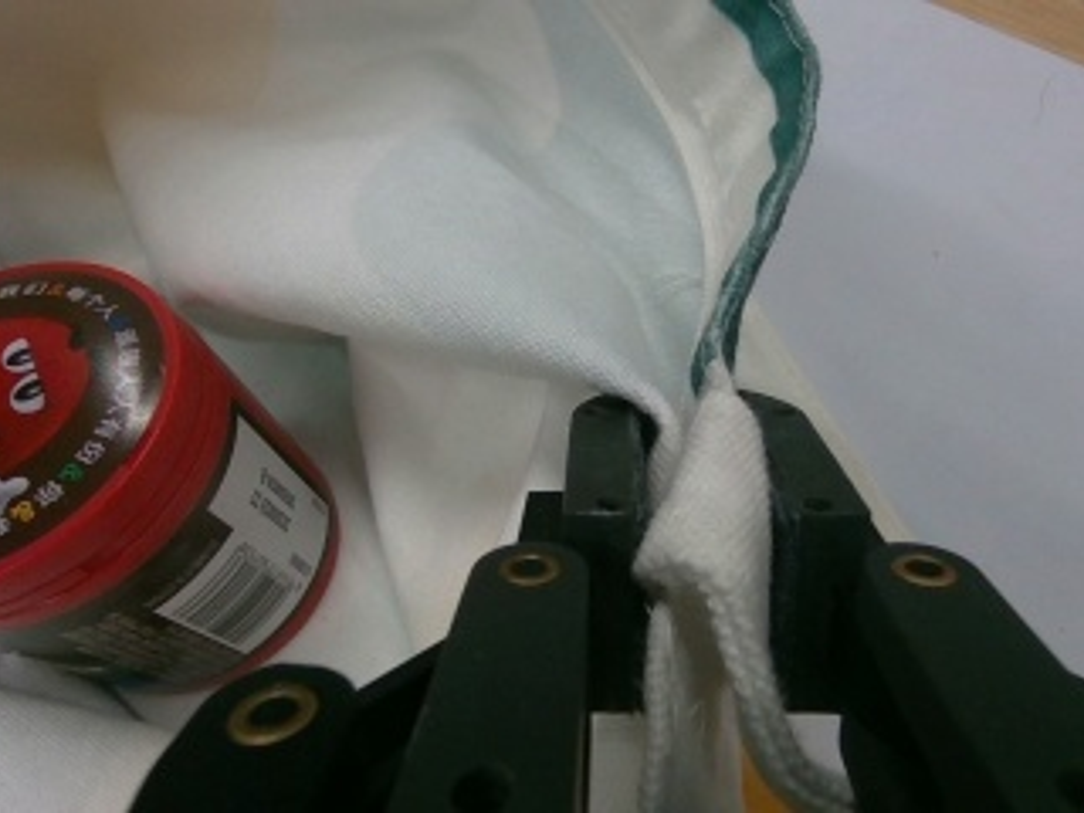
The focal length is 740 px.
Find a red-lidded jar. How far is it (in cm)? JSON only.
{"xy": [120, 506], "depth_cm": 11.2}
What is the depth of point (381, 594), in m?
0.173
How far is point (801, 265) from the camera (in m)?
0.222
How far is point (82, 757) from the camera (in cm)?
13.1
